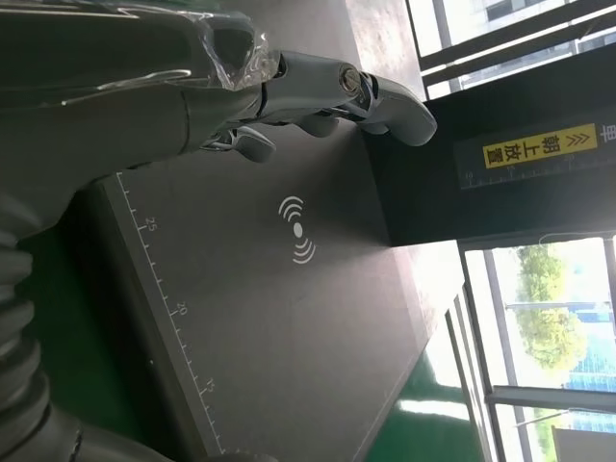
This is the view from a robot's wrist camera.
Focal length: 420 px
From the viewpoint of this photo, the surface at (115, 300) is 0.21 m away.
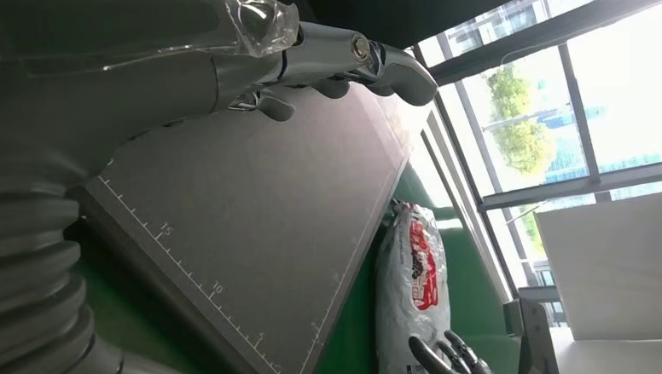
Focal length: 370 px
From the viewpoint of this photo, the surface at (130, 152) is 0.20 m away.
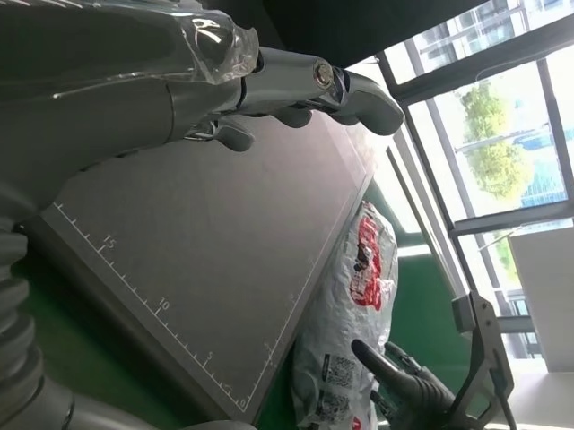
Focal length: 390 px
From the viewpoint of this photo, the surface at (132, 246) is 0.22 m away.
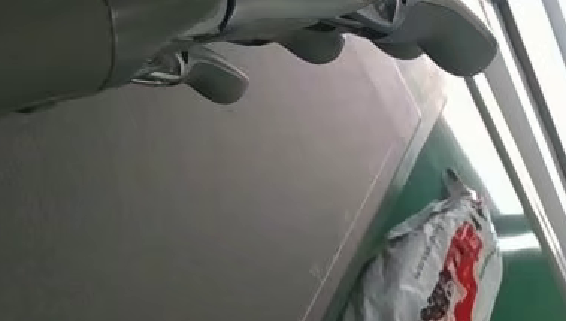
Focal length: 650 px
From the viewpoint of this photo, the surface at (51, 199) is 0.23 m away.
